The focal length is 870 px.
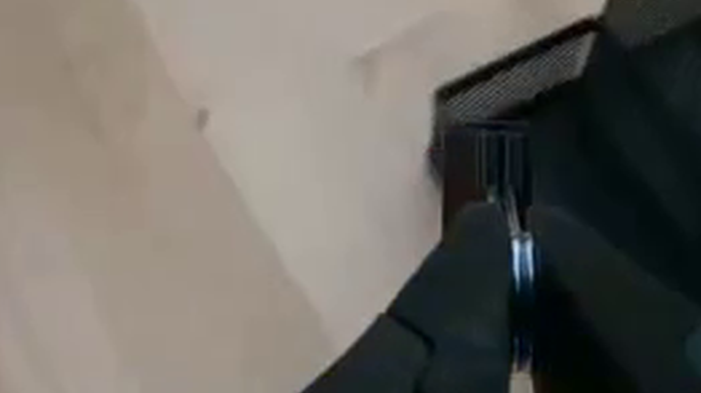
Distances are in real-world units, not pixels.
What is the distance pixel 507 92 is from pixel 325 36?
69 mm

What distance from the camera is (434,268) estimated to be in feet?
0.280

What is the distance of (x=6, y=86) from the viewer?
0.265m

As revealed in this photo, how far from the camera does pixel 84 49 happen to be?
271 millimetres

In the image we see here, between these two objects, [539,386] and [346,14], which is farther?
[346,14]

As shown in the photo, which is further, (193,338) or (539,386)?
(193,338)

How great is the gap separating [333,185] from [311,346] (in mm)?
45

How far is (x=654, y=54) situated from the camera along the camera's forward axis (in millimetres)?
230

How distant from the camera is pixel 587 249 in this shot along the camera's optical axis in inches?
3.51

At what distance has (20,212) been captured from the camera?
0.248 metres

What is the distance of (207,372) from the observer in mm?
227

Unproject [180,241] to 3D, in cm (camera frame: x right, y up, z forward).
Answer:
(-4.5, -1.2, 24.3)

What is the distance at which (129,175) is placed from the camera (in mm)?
252

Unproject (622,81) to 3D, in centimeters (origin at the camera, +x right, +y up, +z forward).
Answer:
(7.4, 3.1, 22.9)

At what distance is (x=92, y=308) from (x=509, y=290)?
0.574 ft

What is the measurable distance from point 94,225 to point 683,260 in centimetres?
15.6

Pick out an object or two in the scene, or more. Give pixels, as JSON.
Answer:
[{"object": "small binder clip", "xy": [493, 164]}]

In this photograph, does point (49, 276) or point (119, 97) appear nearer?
point (49, 276)
